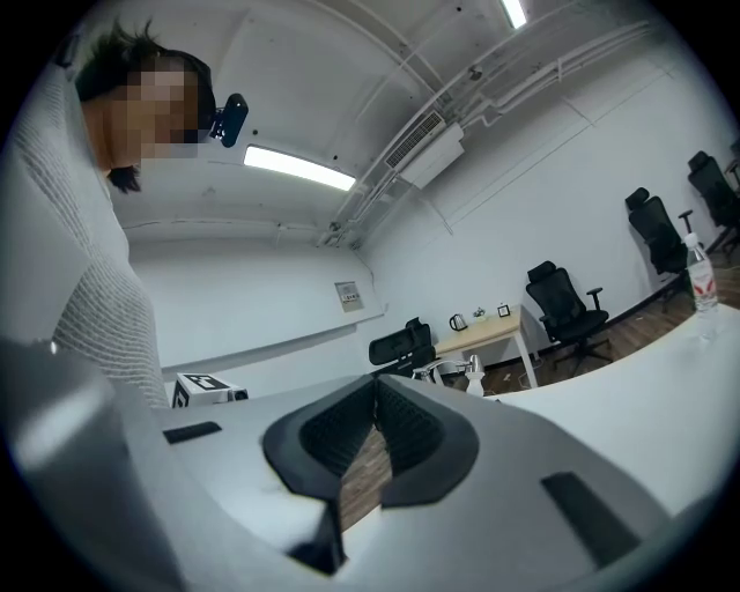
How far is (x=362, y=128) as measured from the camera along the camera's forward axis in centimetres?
176.3

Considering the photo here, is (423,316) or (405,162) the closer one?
(405,162)

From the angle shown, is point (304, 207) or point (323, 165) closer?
point (323, 165)

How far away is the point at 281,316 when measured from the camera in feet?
7.219

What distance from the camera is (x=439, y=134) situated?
1.586m

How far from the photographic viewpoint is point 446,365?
2.523 meters

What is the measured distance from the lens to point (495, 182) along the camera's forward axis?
1.783 metres

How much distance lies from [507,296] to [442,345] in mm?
1095

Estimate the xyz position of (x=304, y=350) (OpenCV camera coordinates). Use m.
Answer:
(-0.940, 0.858, 2.247)

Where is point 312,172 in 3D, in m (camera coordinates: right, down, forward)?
(-0.619, -1.196, 1.558)

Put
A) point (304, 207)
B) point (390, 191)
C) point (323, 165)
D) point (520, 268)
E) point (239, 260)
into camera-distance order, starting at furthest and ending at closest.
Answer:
point (390, 191) → point (304, 207) → point (239, 260) → point (520, 268) → point (323, 165)

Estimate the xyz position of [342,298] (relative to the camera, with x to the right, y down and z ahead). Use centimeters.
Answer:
(-51.6, 17.3, 297.4)

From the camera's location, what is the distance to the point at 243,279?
2.052 metres

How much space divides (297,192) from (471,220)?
8.095 ft

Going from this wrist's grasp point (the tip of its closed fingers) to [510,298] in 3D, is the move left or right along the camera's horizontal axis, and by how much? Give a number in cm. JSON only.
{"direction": "right", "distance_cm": 173.7}

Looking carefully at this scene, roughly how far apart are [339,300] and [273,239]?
148.9cm

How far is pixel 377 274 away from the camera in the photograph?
3473mm

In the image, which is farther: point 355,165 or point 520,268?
point 355,165

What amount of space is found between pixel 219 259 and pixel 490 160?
390.2 centimetres

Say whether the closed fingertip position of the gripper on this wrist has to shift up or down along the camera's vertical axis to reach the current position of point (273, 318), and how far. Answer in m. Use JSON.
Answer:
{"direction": "down", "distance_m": 0.341}

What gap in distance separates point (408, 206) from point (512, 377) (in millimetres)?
2909

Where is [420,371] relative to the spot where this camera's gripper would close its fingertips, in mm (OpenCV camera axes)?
(120, 144, 278)

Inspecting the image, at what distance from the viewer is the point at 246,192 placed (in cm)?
181.6

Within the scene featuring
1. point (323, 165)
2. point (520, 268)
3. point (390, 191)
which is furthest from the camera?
point (390, 191)

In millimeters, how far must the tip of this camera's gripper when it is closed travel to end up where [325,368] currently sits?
2549

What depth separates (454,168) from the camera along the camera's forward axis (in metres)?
2.125

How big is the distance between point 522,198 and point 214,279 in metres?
3.983
